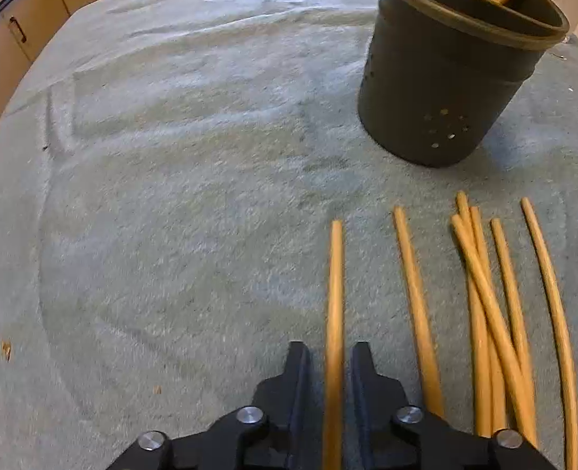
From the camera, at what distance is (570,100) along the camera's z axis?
190mm

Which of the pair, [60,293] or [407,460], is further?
[60,293]

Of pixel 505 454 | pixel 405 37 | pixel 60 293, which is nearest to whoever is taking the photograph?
pixel 505 454

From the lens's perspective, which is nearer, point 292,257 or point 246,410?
point 246,410

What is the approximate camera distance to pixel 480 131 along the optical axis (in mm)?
135

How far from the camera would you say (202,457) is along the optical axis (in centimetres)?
6.0

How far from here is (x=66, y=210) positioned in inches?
6.34

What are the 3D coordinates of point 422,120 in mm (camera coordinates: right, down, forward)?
(59, -54, 133)

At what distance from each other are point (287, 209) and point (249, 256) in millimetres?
29

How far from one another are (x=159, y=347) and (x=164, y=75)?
0.181 metres

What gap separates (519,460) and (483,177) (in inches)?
5.84

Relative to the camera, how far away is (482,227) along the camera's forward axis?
0.143 m

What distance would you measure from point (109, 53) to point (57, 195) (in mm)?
152

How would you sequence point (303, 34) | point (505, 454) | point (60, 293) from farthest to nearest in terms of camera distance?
1. point (303, 34)
2. point (60, 293)
3. point (505, 454)

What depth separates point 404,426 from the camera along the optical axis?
67 mm

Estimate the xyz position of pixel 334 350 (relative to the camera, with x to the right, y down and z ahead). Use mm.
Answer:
(18, 46, 123)

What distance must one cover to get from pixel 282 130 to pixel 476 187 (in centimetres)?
10.9

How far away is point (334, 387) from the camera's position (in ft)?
0.385

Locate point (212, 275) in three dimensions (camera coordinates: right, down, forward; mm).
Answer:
(-34, 17, 140)

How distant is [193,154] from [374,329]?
127 millimetres

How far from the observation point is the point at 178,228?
0.150 metres

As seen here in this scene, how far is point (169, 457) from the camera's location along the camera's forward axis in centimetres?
6.3
